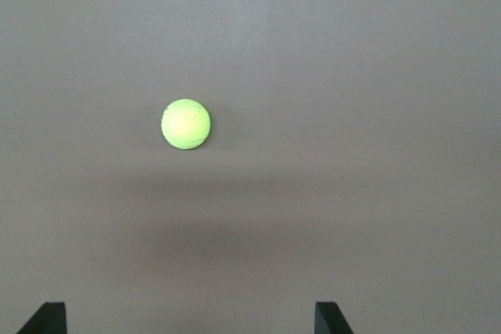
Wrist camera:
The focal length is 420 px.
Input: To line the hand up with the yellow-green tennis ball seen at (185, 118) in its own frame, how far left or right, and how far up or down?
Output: 0.03m left, then 0.07m up
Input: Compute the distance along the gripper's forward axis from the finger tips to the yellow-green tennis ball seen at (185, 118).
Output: 0.39m
